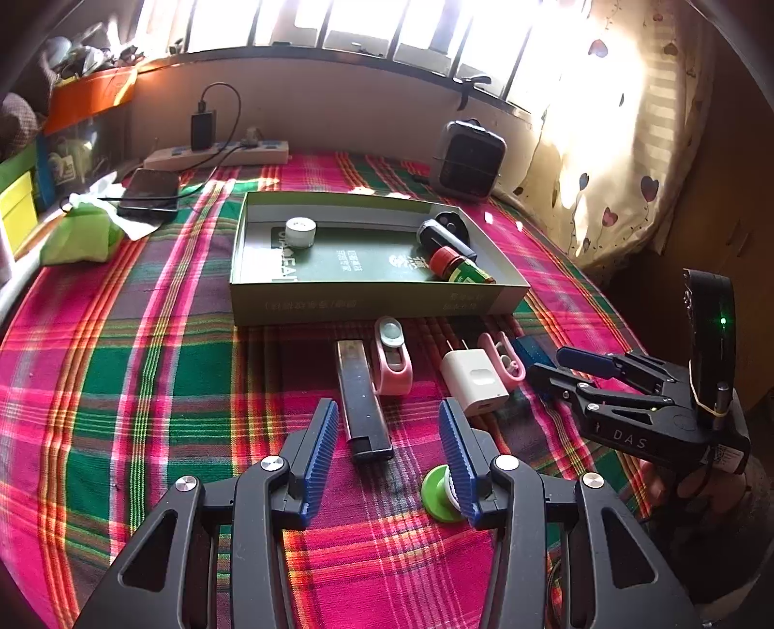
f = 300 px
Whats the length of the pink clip Maybe 5.0 cm.
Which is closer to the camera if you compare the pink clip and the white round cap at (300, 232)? That's the pink clip.
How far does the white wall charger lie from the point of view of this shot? 17.6 cm or so.
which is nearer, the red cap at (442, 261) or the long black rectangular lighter the long black rectangular lighter
